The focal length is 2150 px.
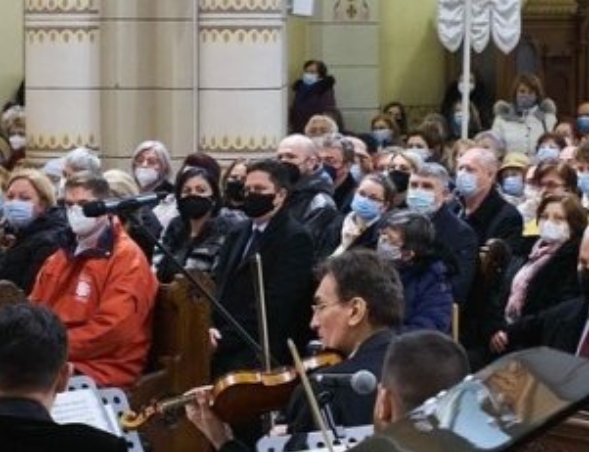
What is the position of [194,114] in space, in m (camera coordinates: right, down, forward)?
(-0.63, -0.71, 13.70)

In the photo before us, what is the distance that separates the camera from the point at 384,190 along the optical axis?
10.1 metres

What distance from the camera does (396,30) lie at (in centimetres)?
2112

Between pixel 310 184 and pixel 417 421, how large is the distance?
795 centimetres

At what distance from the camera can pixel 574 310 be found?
7.72 metres

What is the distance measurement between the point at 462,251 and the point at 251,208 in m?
0.93

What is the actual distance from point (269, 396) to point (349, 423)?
0.42m

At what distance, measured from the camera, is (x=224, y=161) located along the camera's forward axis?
13.6 metres

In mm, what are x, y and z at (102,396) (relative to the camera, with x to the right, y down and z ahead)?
(-637, 565, 7198)

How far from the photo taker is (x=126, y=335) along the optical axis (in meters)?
8.67

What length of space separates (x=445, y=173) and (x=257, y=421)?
96.7 inches

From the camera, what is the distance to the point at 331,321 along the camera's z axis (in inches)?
250

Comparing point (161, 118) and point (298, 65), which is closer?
point (161, 118)

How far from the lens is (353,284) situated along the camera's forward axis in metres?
6.34

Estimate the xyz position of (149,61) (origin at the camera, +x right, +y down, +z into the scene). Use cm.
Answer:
(-93, -106, 1388)

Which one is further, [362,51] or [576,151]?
[362,51]

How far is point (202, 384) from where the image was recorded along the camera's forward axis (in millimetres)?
8636

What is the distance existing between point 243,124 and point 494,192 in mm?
3114

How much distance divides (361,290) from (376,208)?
11.9ft

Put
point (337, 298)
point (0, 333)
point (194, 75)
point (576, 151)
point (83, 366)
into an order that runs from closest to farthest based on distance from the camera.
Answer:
point (0, 333)
point (337, 298)
point (83, 366)
point (576, 151)
point (194, 75)

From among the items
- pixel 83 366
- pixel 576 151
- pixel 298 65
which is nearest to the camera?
pixel 83 366

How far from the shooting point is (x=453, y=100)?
20.9 m

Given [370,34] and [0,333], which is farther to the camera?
[370,34]
